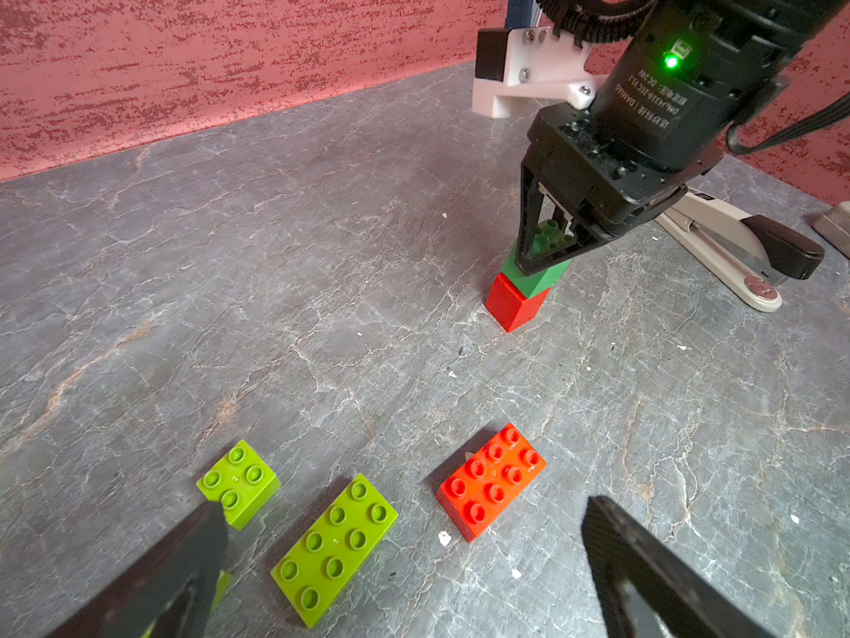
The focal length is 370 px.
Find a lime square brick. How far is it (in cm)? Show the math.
Position in the image: (236, 481)
Opposite edges: (217, 462), (261, 508)
Apparent size = √((261 − 217)² + (508 − 462)²) = 64 px
Real size ≈ 3.6 cm
Depth = focal length × real size / apparent size = 370 × 3.6 / 64 = 20.8 cm
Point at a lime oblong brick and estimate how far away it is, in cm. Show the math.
Position in the image: (334, 549)
Opposite edges: (309, 527), (357, 570)
Apparent size = √((357 − 309)² + (570 − 527)²) = 64 px
Real size ≈ 3.2 cm
Depth = focal length × real size / apparent size = 370 × 3.2 / 64 = 18.5 cm
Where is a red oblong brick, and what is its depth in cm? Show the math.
Position in the image: (491, 481)
Opposite edges: (451, 518), (527, 439)
Apparent size = √((527 − 451)² + (518 − 439)²) = 110 px
Real size ≈ 6.6 cm
Depth = focal length × real size / apparent size = 370 × 6.6 / 110 = 22.2 cm
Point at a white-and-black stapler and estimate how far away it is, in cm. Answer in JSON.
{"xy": [733, 250], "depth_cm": 38.4}
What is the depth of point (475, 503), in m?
0.21
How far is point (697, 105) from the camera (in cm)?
14.9
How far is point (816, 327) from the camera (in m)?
0.34
